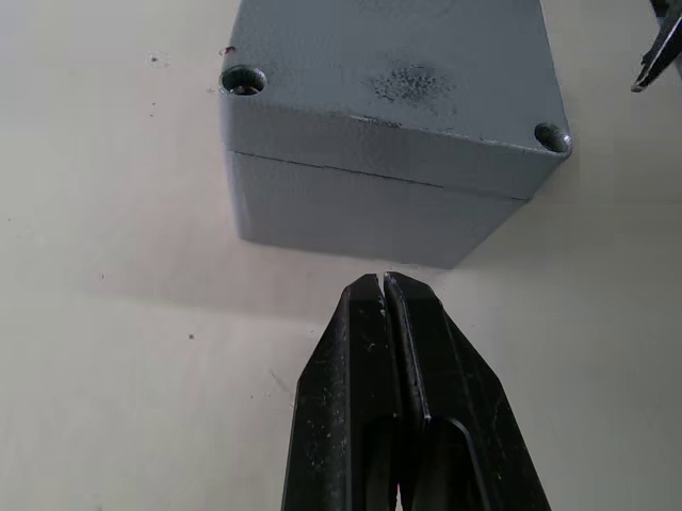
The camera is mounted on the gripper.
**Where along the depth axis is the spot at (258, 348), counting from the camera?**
around 11.3 cm

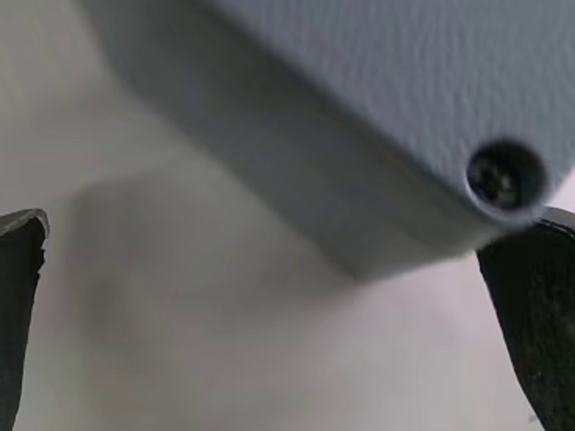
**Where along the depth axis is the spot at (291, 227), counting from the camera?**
around 11.8 cm

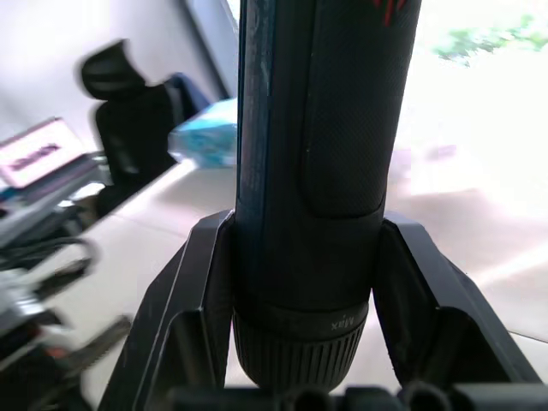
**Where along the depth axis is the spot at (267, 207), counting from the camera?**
around 7.1 cm

